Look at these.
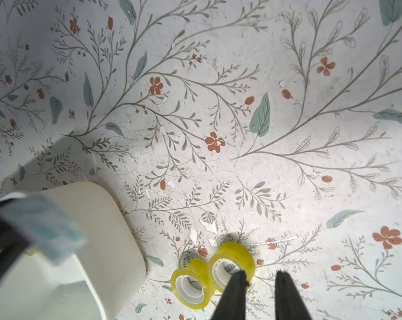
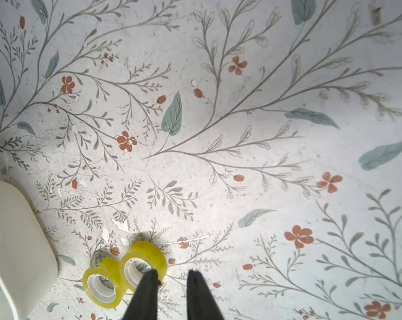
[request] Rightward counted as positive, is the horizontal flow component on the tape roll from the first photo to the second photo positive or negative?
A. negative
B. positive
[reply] A.
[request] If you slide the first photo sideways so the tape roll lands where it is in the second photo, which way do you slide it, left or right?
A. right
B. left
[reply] B.
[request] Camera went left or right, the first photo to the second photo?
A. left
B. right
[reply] B.
